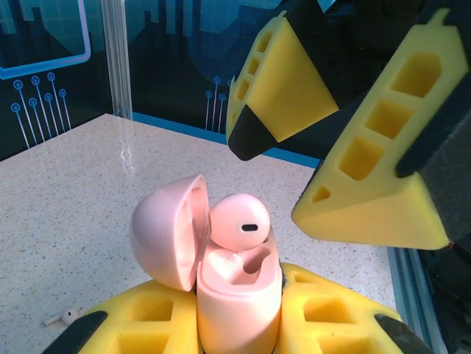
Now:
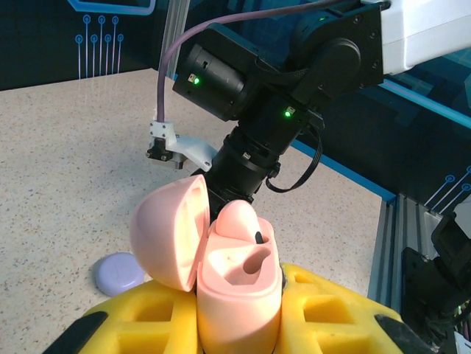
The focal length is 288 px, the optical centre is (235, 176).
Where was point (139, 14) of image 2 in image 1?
[76, 63]
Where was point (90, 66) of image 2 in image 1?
[37, 131]
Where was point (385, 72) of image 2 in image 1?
moved
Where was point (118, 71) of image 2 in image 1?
[71, 128]
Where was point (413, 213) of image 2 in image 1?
hidden
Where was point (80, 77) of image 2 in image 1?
[29, 146]
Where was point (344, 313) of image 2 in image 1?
on the gripper
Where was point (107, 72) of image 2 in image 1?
[58, 132]
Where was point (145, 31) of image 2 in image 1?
[88, 78]
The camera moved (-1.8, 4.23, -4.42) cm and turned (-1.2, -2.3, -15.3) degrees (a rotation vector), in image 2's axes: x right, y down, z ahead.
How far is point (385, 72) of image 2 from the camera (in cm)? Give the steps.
Same point in image 1: it moved, so can't triangulate
Depth by eye ≈ 22.5 cm
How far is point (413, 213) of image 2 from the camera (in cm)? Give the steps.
Same point in image 1: hidden, so can't triangulate
Depth by eye ≈ 64.4 cm
